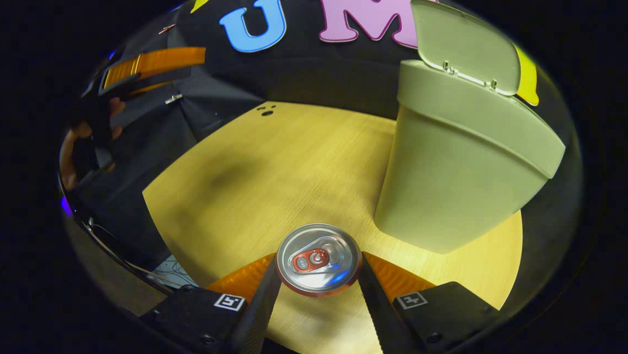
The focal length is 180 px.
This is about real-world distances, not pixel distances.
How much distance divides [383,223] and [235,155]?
0.43 metres

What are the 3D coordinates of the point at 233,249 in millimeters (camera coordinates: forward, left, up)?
(270, 146, -145)

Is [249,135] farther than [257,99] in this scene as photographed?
No

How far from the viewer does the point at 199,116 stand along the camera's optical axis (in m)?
0.72

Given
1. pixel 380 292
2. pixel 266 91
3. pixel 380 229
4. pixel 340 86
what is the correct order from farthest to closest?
pixel 266 91 > pixel 340 86 > pixel 380 229 > pixel 380 292

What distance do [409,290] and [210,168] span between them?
524 mm

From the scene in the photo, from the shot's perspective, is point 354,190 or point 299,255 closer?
point 299,255

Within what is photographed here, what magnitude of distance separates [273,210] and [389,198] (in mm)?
212

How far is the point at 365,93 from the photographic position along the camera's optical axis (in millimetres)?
503

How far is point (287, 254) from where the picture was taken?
116 mm

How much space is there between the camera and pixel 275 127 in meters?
0.56

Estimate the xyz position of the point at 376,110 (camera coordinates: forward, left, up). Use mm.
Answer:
(547, -215, 264)

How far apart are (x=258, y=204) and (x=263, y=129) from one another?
1.125ft

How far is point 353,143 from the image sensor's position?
1.518 ft

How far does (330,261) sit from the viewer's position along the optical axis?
0.363 feet

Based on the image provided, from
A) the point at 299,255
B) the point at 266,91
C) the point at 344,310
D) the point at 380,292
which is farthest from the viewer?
the point at 266,91

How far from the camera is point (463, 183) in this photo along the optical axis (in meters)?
0.13

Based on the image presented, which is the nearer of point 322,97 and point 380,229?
point 380,229

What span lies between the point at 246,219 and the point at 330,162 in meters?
0.24

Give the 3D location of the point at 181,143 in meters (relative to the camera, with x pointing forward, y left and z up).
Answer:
(0.703, 0.678, 0.202)

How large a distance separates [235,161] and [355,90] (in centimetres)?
44.8

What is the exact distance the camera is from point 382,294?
72mm

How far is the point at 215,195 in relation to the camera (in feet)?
1.21
